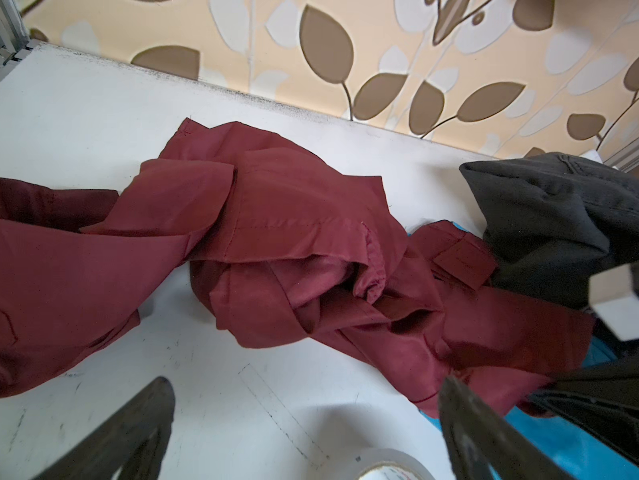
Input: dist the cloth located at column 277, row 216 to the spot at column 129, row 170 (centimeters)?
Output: About 20.4 cm.
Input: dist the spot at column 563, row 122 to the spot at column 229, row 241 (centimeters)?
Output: About 73.4 cm.
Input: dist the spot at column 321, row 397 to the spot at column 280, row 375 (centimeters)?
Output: About 3.9 cm.
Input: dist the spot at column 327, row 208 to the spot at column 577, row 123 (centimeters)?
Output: About 69.6 cm.
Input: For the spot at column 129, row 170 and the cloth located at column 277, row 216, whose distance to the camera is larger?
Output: It would be the spot at column 129, row 170.
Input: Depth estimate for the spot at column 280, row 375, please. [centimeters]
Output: About 22.5 cm from the camera.
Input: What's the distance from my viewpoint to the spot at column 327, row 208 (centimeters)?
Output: The spot at column 327, row 208 sits about 19.6 cm away.
